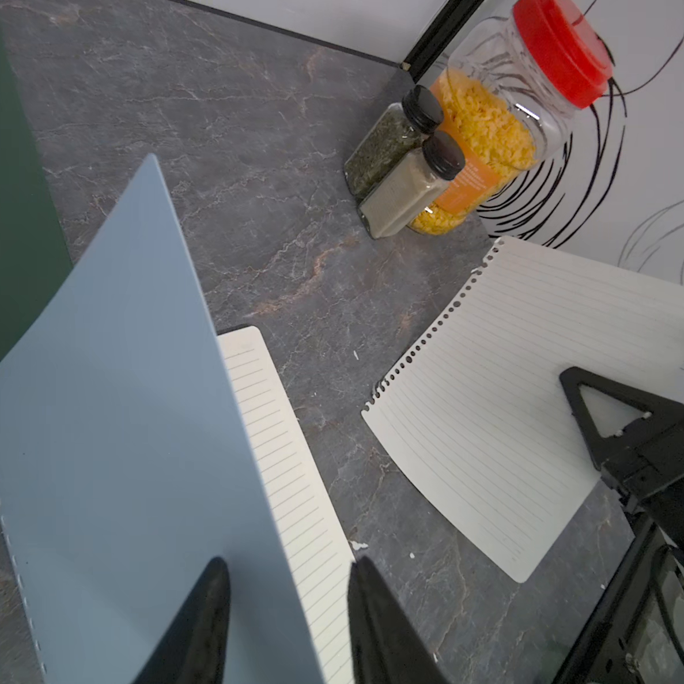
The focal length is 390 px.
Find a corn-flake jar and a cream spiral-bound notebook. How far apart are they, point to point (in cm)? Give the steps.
Corn-flake jar: at (528, 70), depth ≈ 33.5 cm
Cream spiral-bound notebook: at (466, 414), depth ≈ 36.0 cm
Gap across the image ≈ 28.6 cm
Depth gap = 36.0 - 33.5 = 2.5 cm
Total distance = sqrt(gap across the image^2 + depth gap^2) = sqrt(28.6^2 + 2.5^2) = 28.7 cm
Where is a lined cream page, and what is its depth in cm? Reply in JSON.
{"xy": [313, 536], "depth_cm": 28.1}
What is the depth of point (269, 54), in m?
0.448
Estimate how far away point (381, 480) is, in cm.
33.0
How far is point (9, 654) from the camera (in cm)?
18.6
